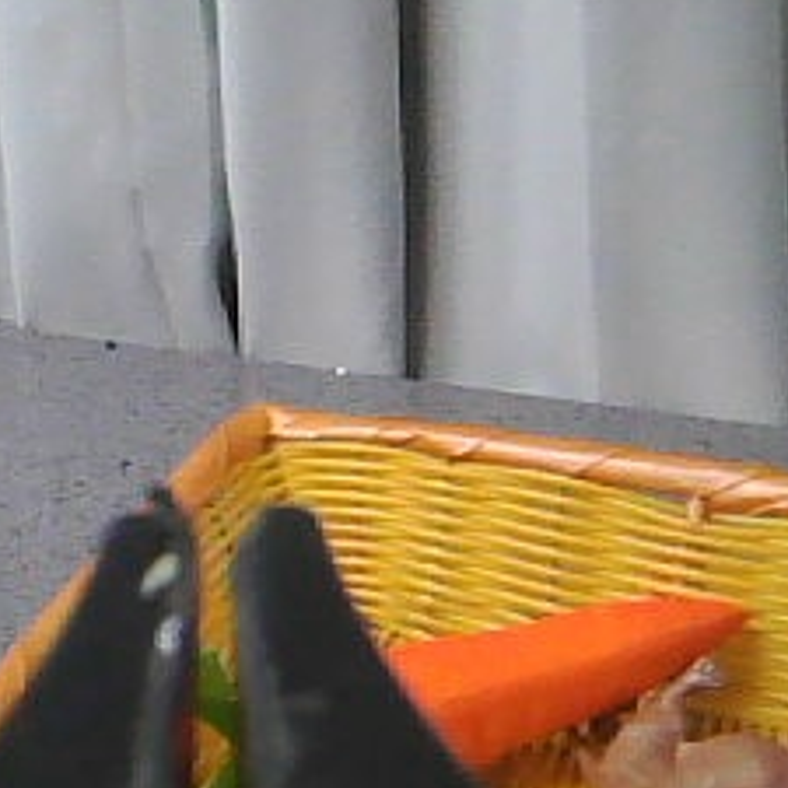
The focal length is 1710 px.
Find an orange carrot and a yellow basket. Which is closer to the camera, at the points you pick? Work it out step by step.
Orange carrot: pixel (513, 688), depth ≈ 47.2 cm
Yellow basket: pixel (467, 530), depth ≈ 54.9 cm
Depths: 47.2 < 54.9
Closer to the camera: orange carrot
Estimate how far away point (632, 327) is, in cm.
70.2
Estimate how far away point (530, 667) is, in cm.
47.6
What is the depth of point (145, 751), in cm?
8.2
